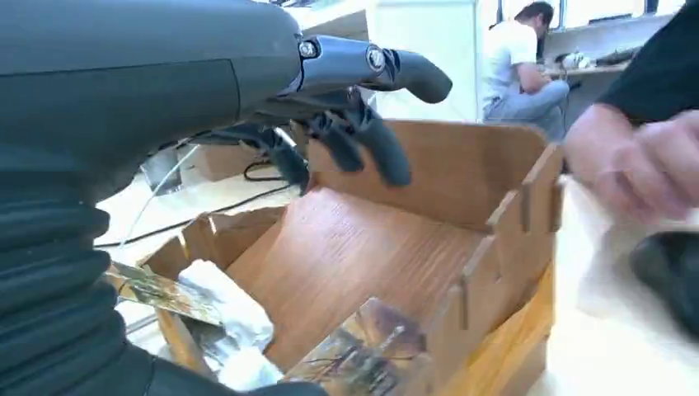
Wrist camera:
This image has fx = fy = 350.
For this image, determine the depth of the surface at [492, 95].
1825 millimetres
